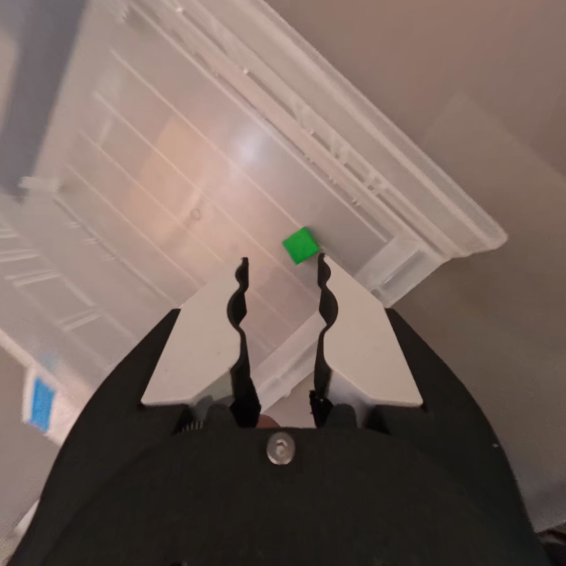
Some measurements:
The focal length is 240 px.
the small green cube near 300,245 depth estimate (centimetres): 17.0
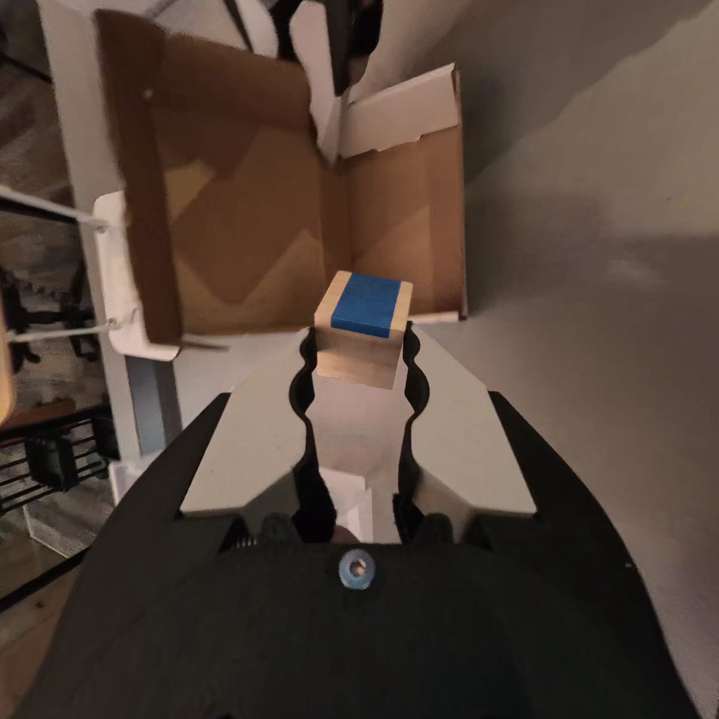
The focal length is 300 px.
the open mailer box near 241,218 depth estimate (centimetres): 21.3
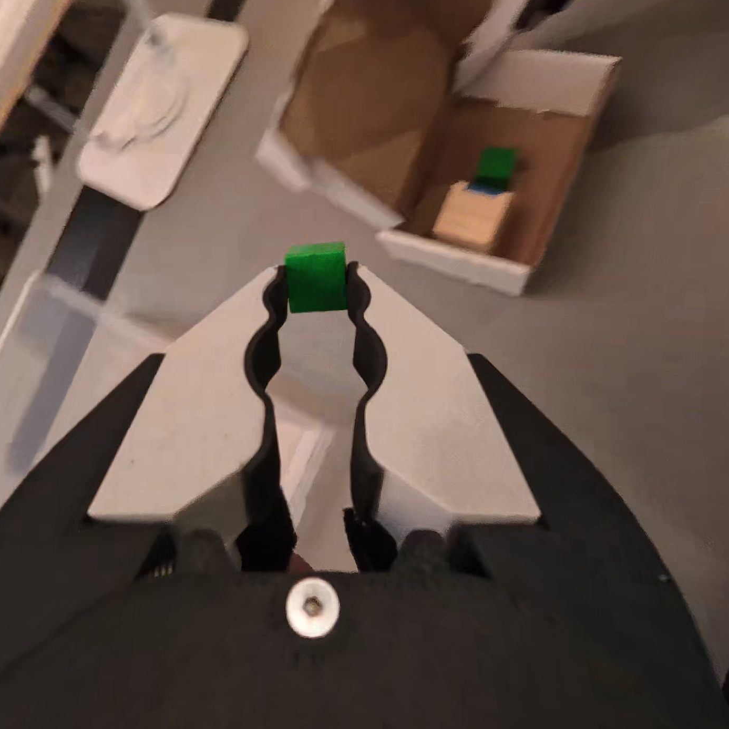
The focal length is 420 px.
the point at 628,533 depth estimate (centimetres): 6.9
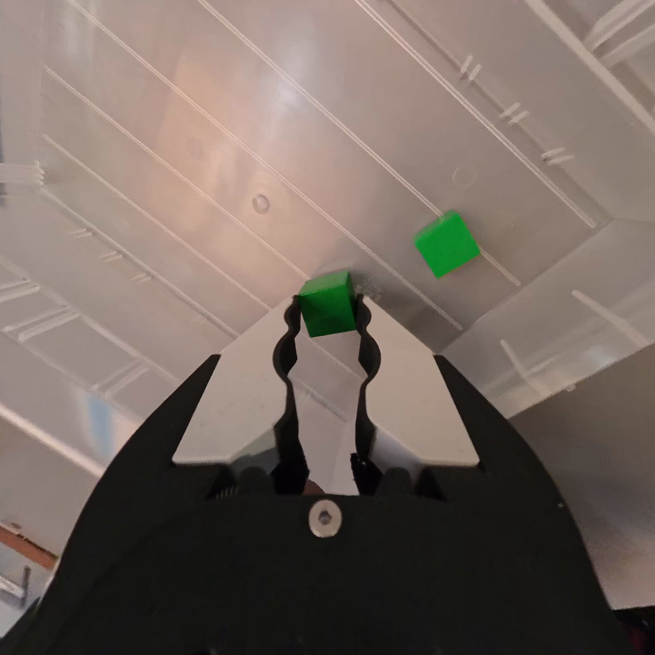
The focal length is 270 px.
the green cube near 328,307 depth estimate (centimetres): 13.3
